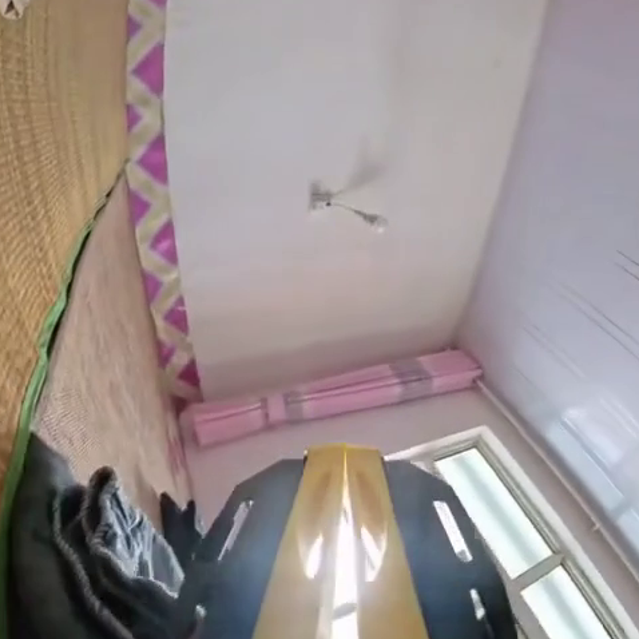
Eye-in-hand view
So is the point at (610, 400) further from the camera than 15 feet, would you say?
No
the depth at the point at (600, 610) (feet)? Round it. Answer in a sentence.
From the lens, the point at (600, 610) is about 5 feet away.
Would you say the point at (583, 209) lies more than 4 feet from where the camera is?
Yes
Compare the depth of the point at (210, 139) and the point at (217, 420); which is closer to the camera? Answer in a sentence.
Looking at the point at (210, 139) and the point at (217, 420), the camera sits closer to the point at (210, 139).
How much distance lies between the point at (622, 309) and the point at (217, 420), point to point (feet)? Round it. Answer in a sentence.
The distance from the point at (622, 309) to the point at (217, 420) is 9 feet.
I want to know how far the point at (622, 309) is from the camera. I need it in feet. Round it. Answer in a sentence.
The z-distance from the camera to the point at (622, 309) is 6 feet.
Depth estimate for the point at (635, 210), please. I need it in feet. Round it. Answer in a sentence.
Seen from the camera, the point at (635, 210) lies at a depth of 6 feet.
